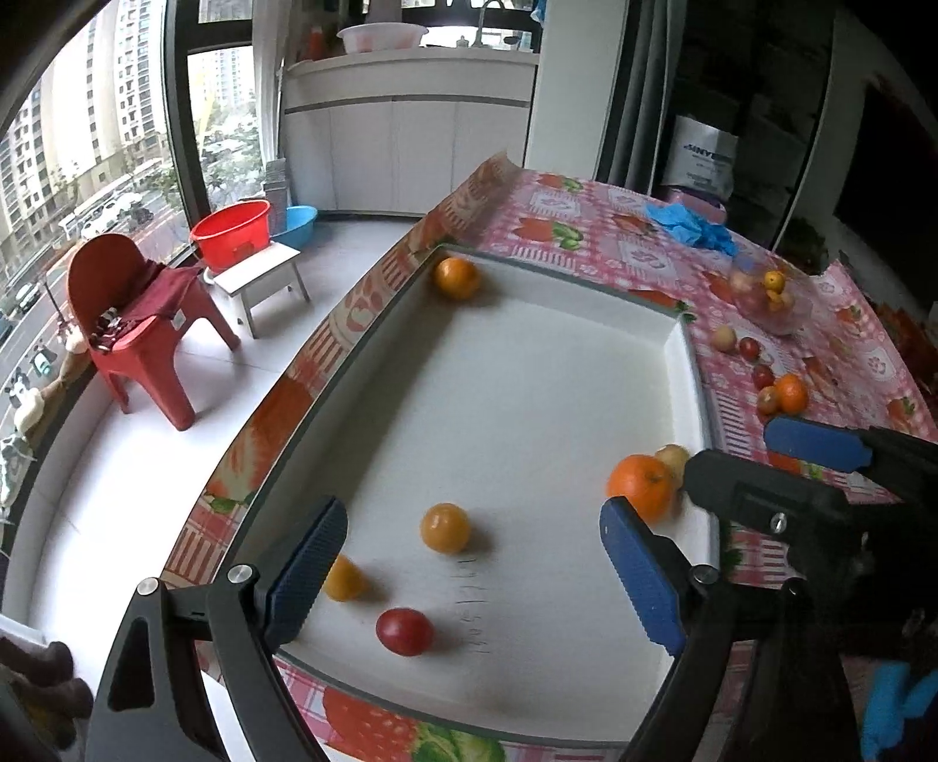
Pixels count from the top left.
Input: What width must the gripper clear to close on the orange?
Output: The orange is roughly 3.9cm across.
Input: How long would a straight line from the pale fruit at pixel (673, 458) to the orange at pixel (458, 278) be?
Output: The distance separating the pale fruit and the orange is roughly 19.6cm.
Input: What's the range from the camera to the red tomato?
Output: Along the camera's viewing axis, the red tomato is 12.1cm out.
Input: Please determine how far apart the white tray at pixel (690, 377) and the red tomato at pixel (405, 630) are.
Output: A string stretched from the white tray to the red tomato would measure 22.8cm.
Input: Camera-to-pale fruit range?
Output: The distance from the camera to the pale fruit comes out to 18.0cm.
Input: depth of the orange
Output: Relative to the camera, the orange sits at a depth of 26.6cm.
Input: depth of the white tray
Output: The camera sees the white tray at a depth of 21.7cm.
